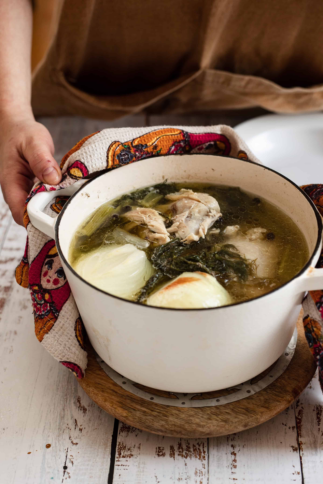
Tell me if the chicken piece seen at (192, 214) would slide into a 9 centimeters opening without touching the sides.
Yes.

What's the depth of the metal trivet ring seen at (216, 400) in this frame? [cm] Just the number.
61.0

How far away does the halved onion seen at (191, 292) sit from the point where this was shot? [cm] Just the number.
55.5

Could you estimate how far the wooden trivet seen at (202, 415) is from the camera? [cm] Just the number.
59.7

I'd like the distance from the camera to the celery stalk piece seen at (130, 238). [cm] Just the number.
66.9

